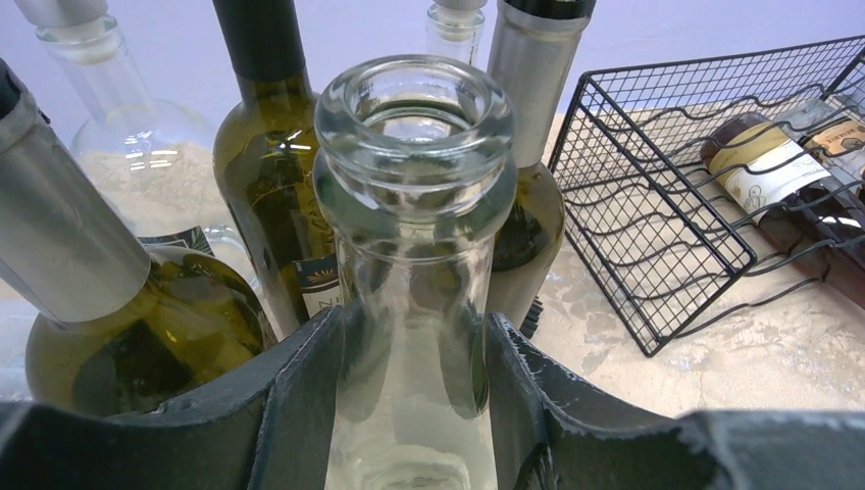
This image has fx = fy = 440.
Operator: So is the rack located at (668, 244) left of the fingers, or right of them?
Robot: right
Operator: Estimate how far the bottle located at (151, 322) sits to the left or right of the gripper tips.
Robot: left 80 millimeters
Operator: The rack located at (668, 244): still ahead of the fingertips after they advance 400 millimeters in the direction they face?
Robot: no
